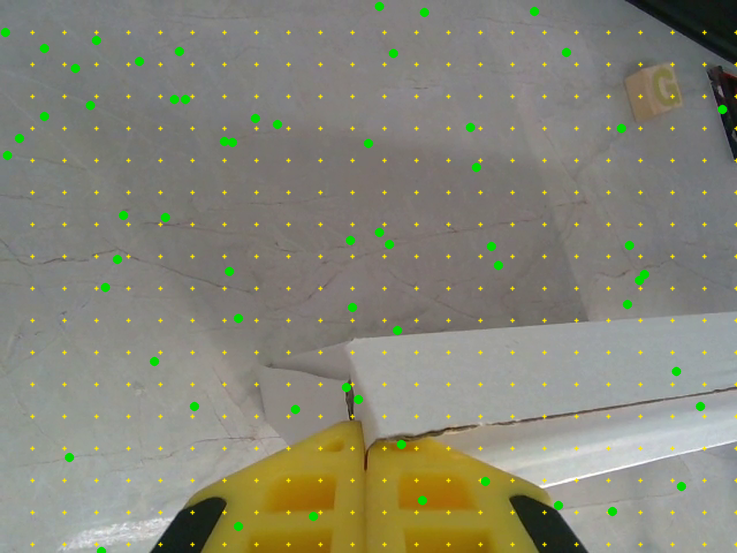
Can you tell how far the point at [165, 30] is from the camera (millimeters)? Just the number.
203

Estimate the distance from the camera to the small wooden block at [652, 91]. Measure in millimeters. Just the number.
287

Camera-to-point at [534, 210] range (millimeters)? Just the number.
268

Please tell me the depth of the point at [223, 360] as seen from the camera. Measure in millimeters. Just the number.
205

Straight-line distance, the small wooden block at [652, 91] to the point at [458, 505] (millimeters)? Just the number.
317

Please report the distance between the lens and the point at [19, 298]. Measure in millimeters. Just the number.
180

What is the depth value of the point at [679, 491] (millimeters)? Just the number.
298

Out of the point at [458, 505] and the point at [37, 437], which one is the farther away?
point at [37, 437]

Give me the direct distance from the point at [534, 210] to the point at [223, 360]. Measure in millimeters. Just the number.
193

